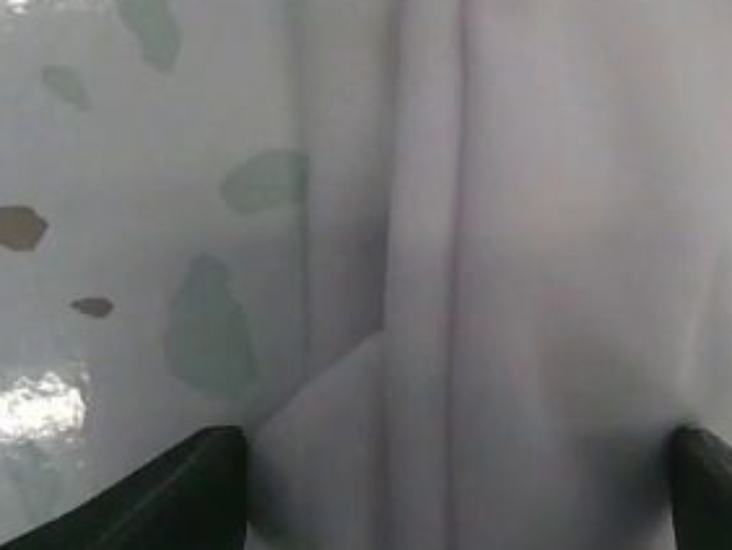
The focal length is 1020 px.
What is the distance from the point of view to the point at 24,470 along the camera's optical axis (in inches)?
6.08

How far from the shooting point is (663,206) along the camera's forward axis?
0.434 ft

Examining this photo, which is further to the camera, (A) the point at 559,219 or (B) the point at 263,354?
(B) the point at 263,354

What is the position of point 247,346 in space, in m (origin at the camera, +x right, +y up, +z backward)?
(-0.017, -0.010, -0.151)

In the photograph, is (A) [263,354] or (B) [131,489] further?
(A) [263,354]

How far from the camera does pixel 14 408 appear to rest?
0.498 ft

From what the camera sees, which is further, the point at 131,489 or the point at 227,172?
the point at 227,172

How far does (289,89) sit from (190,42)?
0.046ft

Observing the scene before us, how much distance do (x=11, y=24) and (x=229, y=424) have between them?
0.204 feet

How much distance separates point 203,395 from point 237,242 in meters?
0.02

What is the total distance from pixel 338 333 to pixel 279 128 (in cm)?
3.0

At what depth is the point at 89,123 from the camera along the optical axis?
0.465 ft

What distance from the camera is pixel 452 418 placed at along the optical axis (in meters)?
0.14

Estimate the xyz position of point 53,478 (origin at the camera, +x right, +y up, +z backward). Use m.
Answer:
(-0.045, -0.030, -0.155)

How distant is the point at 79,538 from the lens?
104mm

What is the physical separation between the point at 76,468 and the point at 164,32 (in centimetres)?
6.4

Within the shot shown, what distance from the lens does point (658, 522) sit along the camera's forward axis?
0.14m

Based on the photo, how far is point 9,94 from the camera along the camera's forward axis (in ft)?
0.46

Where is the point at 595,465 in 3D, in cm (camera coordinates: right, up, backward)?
(3.2, -2.6, -13.6)

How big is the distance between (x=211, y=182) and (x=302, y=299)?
21 millimetres

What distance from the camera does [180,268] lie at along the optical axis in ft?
0.48
